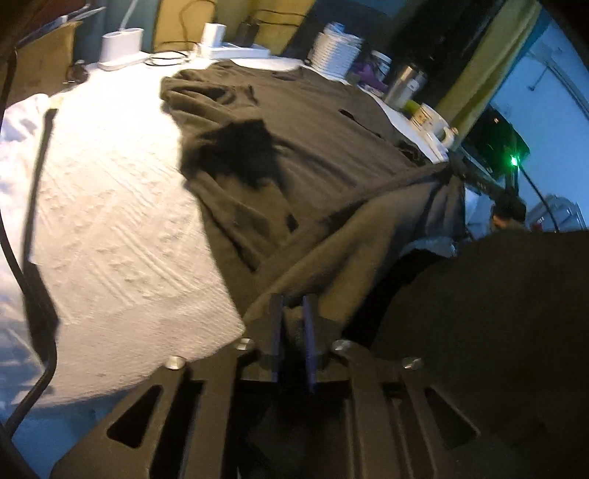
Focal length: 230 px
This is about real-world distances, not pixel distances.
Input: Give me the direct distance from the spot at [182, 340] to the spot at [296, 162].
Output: 19.6 cm
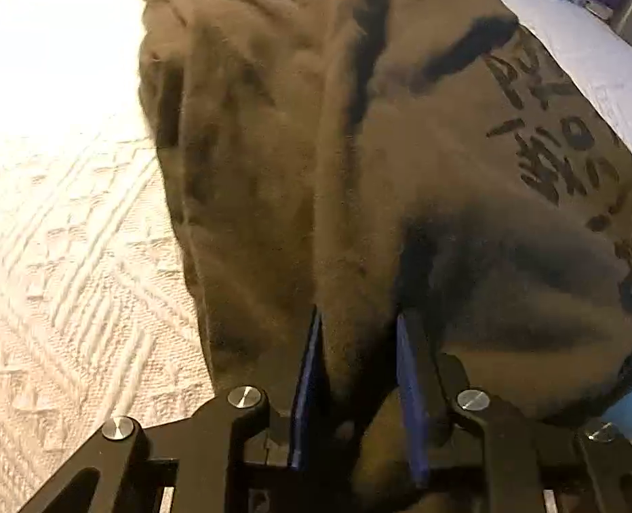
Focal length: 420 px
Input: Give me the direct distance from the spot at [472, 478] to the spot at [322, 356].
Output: 4.8 cm
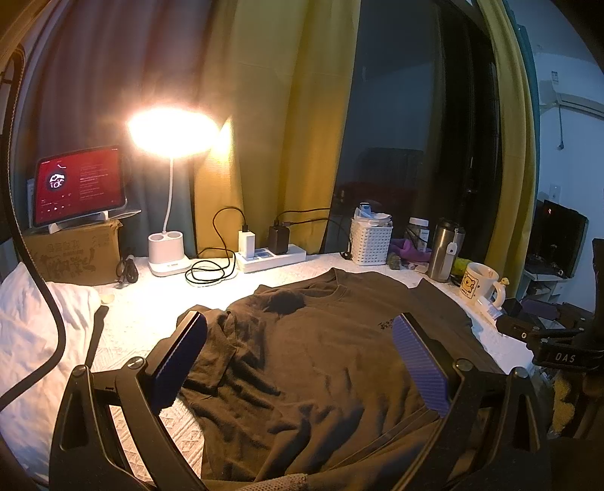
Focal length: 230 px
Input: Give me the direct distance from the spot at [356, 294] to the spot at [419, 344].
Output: 39.8 cm
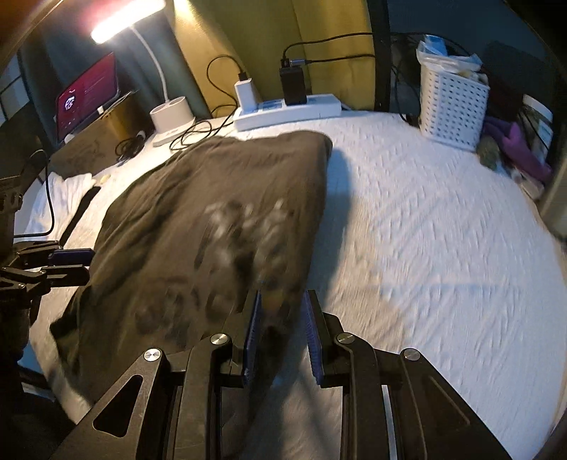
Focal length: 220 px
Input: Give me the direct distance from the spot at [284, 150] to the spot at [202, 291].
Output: 15.7 cm
